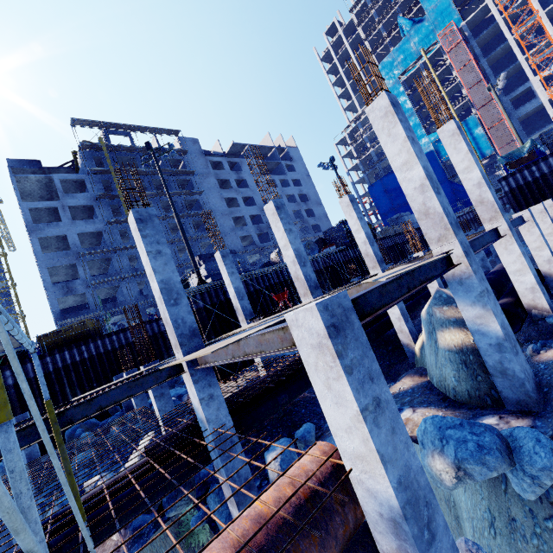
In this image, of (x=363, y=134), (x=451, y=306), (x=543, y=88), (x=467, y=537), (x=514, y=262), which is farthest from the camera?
(x=363, y=134)

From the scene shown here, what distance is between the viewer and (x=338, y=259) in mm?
27094

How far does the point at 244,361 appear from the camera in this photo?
1802cm

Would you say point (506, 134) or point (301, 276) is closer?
point (301, 276)

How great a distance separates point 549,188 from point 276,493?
29.4m

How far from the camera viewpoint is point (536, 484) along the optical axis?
4.27 m

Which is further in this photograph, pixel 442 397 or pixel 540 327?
pixel 540 327

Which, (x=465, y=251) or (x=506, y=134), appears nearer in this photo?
(x=465, y=251)

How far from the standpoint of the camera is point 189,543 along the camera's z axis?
703 cm

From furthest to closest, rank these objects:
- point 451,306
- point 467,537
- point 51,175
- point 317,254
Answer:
point 51,175
point 317,254
point 451,306
point 467,537

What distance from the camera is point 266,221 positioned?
183 feet

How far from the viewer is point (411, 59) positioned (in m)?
58.7

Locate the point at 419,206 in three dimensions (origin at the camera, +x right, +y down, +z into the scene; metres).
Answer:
(3.48, -1.70, 6.74)

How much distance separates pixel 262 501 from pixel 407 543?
1.63m

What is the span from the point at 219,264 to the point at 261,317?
623cm

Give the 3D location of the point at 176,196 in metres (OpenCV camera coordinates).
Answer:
(-16.70, -13.38, 46.28)

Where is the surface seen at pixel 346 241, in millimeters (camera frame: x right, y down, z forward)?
(7736, -3844, 30375)

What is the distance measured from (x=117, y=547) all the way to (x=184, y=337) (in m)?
4.01

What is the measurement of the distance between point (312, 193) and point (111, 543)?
67697 mm

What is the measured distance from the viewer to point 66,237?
37.1 meters

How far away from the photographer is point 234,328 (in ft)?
60.0

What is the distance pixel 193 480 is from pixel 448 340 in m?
8.95

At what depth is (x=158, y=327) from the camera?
23.4 metres
